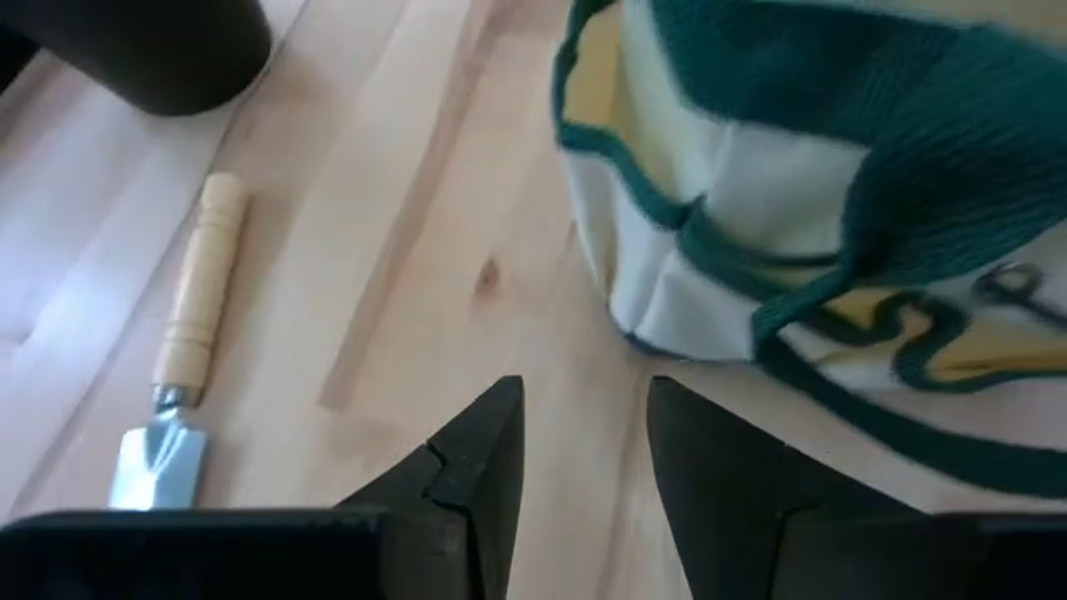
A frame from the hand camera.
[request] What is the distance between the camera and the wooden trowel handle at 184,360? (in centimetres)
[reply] About 20 cm.
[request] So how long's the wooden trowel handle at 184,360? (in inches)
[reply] Somewhere around 4 in.
